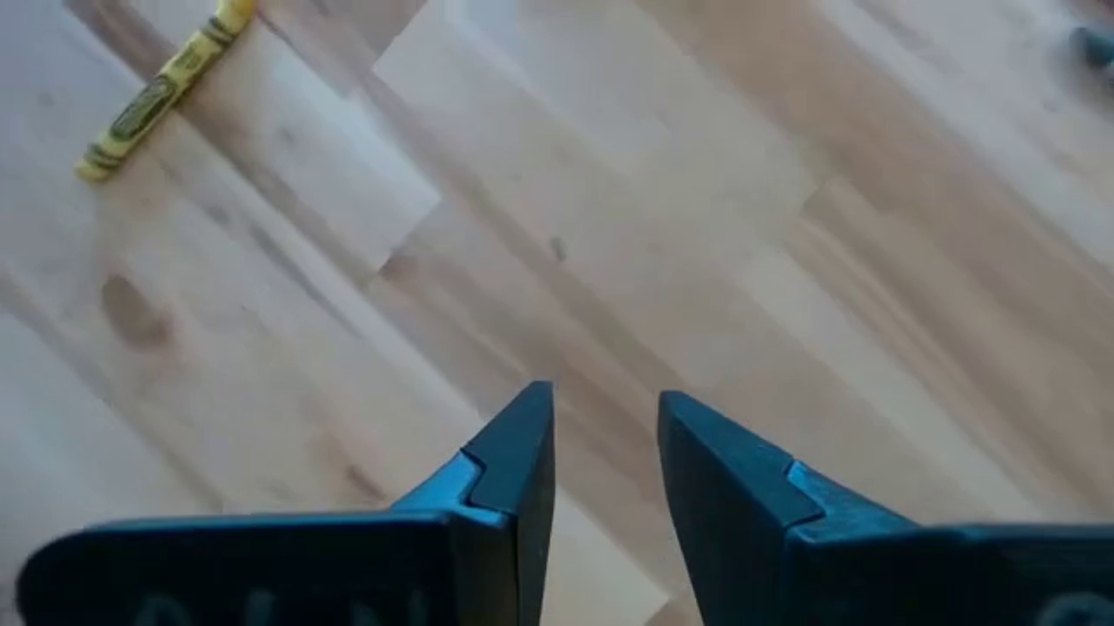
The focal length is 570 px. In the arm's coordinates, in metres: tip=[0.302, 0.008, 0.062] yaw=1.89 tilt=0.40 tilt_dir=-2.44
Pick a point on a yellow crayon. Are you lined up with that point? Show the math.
Yellow crayon: pixel (107, 153)
Where the gripper would land: (637, 375)
Error right in the image ≈ -0.186 m
Error up in the image ≈ 0.076 m
Image right, in the arm's axes = (cos(yaw), sin(yaw)) = (cos(1.89), sin(1.89)) = (-0.314, 0.949)
Image up, in the arm's axes = (-sin(yaw), cos(yaw)) = (-0.949, -0.314)
Move = error right * image right + error up * image up = -0.186 * (-0.314, 0.949) + 0.076 * (-0.949, -0.314) = (-0.014, -0.200) m
New position = tip + move = (0.302, 0.008) + (-0.014, -0.200) = (0.288, -0.192) m
Length of the move = sqrt((-0.014)^2 + (-0.200)^2) = 0.200 m
Lined up (within 0.02 m)? 0.200 >= 0.02, so no
